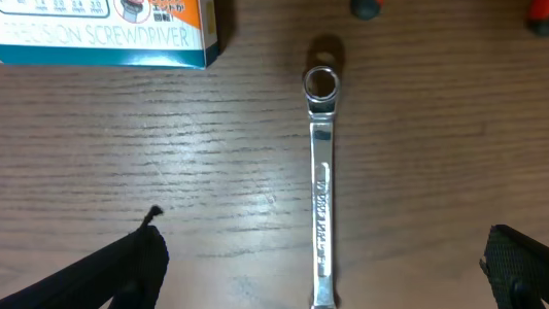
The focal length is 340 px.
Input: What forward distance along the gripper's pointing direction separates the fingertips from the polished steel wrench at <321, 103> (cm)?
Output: 6.0
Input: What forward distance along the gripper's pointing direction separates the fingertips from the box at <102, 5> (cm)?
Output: 4.8
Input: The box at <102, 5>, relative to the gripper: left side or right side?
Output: left
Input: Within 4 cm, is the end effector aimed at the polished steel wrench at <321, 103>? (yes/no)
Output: yes
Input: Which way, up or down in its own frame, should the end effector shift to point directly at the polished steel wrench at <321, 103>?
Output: up
